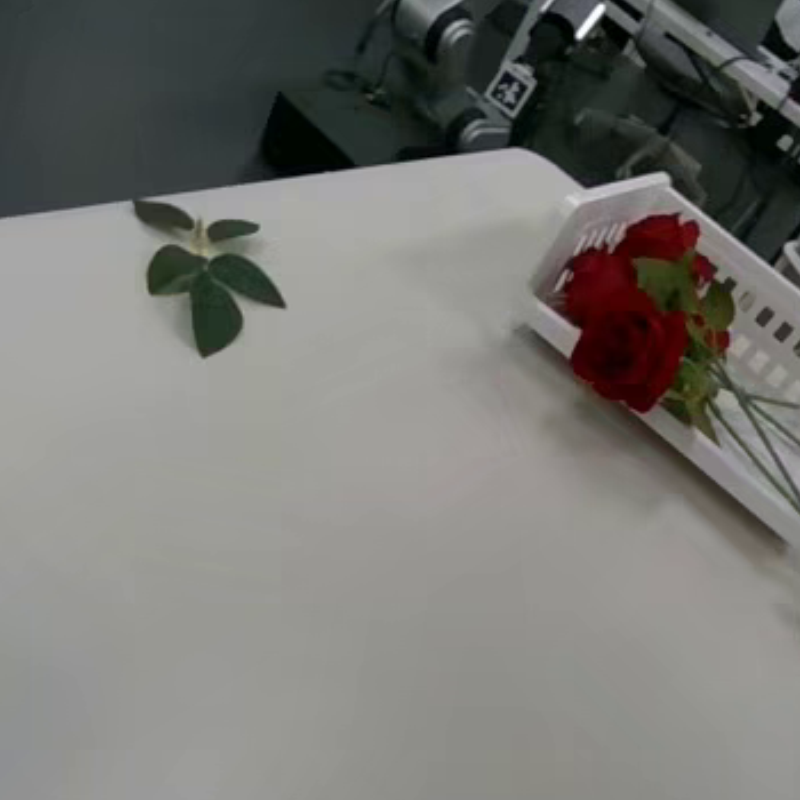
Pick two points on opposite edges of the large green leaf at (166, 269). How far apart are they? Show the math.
True size ≈ 2.9 cm
Opposite edges: (151, 260), (188, 283)
Size in the image = √((188 − 151)² + (283 − 260)²) = 44 px
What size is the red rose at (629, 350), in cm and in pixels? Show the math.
True size ≈ 8.2 cm
Opposite edges: (605, 397), (654, 304)
Size in the image = √((654 − 605)² + (397 − 304)²) = 105 px
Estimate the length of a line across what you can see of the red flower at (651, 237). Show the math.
True size ≈ 6.8 cm
Opposite edges: (622, 237), (696, 237)
Size in the image = 696 − 622 = 74 px
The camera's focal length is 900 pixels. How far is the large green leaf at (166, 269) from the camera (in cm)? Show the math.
Distance = focal length × true size ÷ size in the image = 900 × 2.9 ÷ 44 = 59.3 cm
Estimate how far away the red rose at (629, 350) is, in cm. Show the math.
Distance = focal length × true size ÷ size in the image = 900 × 8.2 ÷ 105 = 70.3 cm
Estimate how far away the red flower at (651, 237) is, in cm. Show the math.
Distance = focal length × true size ÷ size in the image = 900 × 6.8 ÷ 74 = 82.7 cm
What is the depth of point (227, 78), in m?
2.631
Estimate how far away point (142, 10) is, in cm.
266.4
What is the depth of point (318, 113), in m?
2.326
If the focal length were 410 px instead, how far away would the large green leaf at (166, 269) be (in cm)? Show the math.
Distance = focal length × true size ÷ size in the image = 410 × 2.9 ÷ 44 = 27.0 cm
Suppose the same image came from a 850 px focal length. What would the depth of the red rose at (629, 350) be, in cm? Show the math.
Distance = focal length × true size ÷ size in the image = 850 × 8.2 ÷ 105 = 66.4 cm
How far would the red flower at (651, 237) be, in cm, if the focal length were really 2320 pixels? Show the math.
Distance = focal length × true size ÷ size in the image = 2320 × 6.8 ÷ 74 = 213.2 cm
